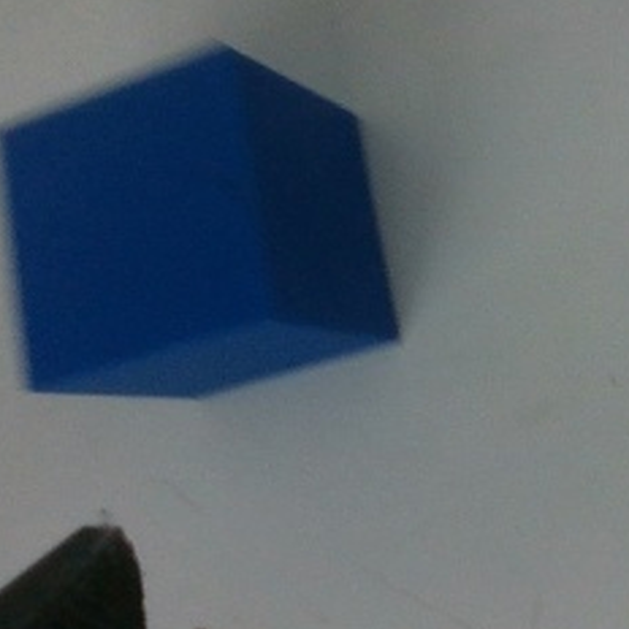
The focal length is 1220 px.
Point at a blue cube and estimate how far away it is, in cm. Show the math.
Pixel: (188, 193)
Edges: (15, 259), (366, 190)
Apparent size = sqrt((366 - 15)^2 + (259 - 190)^2) = 358 px
Physical size ≈ 6.6 cm
Distance from the camera = focal length * physical size / apparent size = 1220 * 6.6 / 358 = 22.5 cm
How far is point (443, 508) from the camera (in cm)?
23.5
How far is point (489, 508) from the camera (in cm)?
23.1
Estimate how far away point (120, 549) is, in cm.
11.4
